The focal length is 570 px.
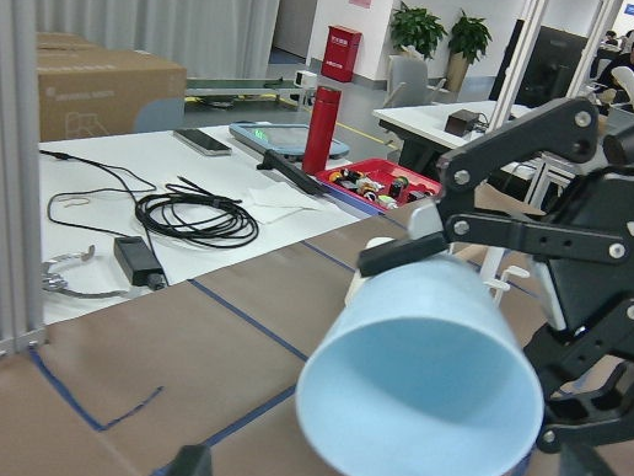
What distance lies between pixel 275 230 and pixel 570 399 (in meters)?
0.938

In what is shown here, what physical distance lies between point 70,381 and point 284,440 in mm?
223

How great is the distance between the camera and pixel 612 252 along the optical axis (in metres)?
0.214

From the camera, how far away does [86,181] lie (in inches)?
46.04

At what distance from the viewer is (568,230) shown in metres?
0.216

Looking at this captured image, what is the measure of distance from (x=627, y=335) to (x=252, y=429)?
432 mm

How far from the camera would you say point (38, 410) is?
0.545 meters

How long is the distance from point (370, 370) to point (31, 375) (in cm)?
46.3

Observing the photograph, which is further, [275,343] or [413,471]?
[275,343]

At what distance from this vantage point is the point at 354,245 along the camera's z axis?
0.999m

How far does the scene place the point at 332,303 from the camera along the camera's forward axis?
0.820 m

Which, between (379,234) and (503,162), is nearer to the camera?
(503,162)

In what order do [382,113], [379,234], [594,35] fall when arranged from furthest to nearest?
[382,113] > [594,35] > [379,234]

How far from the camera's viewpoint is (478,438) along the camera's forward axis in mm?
209

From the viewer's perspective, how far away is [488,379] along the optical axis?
0.712ft

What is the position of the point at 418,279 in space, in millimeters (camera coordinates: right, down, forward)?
(38, 16, 212)

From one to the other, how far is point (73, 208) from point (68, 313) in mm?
323

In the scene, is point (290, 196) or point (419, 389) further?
point (290, 196)

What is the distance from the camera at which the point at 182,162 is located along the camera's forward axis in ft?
4.462

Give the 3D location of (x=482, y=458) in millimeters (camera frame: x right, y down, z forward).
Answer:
(60, 80, 202)

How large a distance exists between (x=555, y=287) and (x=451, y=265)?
0.139 ft

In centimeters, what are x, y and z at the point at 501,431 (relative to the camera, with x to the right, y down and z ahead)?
(6.7, 7.0, 20.2)

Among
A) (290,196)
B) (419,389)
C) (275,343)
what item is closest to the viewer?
(419,389)
